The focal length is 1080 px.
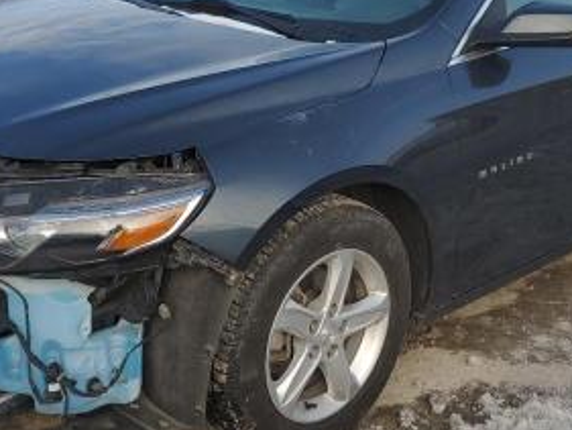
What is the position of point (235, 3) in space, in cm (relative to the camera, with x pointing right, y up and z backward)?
(-17, 71, -357)

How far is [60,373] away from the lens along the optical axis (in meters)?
2.70

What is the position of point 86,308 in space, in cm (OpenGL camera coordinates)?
(-49, -23, -266)

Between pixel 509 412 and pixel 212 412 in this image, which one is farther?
pixel 509 412

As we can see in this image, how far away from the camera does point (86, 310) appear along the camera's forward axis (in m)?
2.66

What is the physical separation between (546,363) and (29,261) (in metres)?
1.94

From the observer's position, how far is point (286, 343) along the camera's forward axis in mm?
3030

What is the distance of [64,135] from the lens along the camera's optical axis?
8.62ft

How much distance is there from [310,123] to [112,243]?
0.63 m

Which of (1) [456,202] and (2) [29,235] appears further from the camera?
(1) [456,202]

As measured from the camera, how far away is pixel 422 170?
311 cm

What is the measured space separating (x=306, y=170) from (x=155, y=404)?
71 cm

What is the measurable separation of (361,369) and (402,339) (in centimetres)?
17

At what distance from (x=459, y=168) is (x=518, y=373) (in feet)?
2.67

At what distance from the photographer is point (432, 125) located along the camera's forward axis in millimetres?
3120

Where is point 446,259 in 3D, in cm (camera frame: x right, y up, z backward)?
(50, -14, -333)

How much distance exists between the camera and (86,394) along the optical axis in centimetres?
273

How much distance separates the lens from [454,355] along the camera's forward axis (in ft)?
12.3

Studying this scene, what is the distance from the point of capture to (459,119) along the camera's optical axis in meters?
3.20

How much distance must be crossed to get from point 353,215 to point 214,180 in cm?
46

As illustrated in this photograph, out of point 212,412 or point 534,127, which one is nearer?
point 212,412
